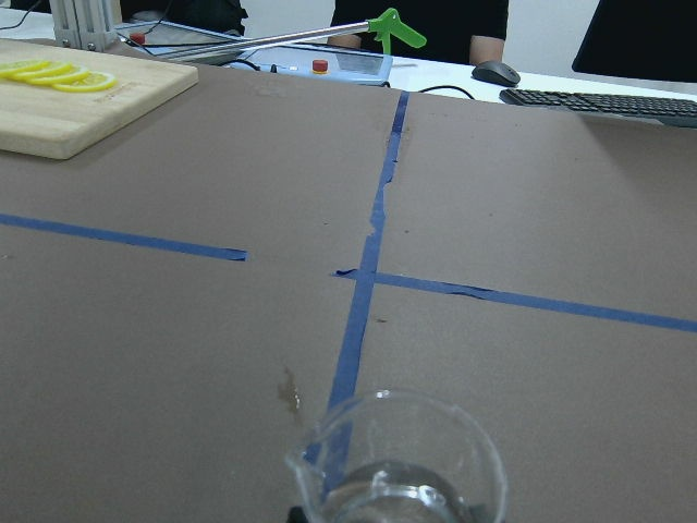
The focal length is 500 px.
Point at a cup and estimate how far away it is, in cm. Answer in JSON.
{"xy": [393, 457], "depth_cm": 18.6}
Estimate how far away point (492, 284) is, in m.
0.298
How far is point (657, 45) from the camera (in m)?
0.628
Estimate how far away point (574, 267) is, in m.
0.322
